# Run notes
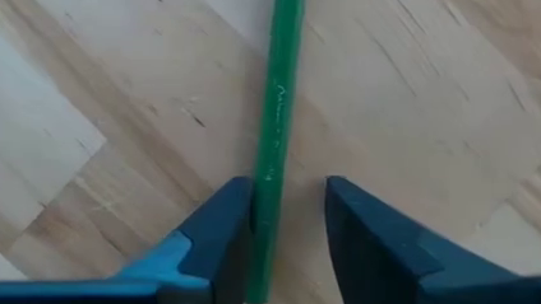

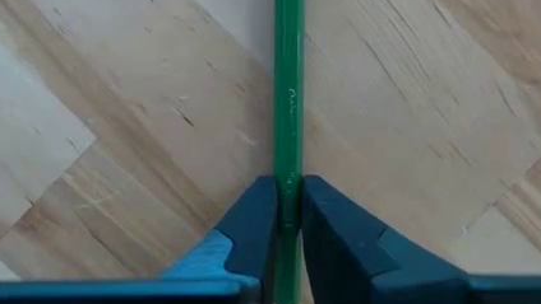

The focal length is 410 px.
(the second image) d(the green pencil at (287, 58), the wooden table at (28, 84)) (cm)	6.4
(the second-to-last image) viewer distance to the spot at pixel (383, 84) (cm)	10.7
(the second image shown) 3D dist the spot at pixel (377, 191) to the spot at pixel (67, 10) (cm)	8.8
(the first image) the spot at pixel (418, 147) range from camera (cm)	10.9
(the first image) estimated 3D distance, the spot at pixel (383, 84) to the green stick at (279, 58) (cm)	2.8
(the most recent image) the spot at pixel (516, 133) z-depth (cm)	10.6
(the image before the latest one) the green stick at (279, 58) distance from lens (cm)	10.0
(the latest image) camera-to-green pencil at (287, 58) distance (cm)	9.7
